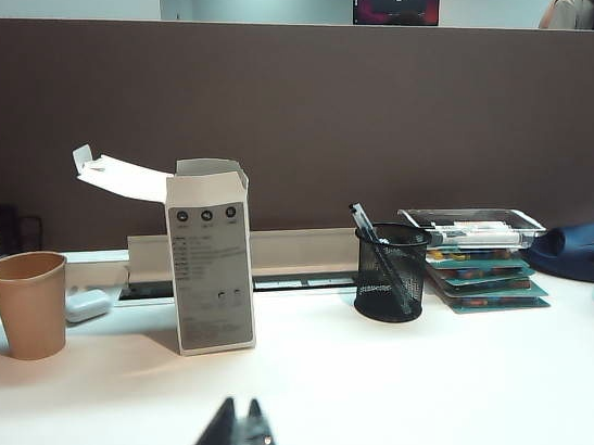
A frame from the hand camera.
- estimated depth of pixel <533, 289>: 649 mm.
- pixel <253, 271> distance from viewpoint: 733 mm.
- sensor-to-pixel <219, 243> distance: 483 mm.
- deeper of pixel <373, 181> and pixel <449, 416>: Pixel <373, 181>.
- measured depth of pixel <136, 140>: 697 mm.
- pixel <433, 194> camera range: 793 mm.
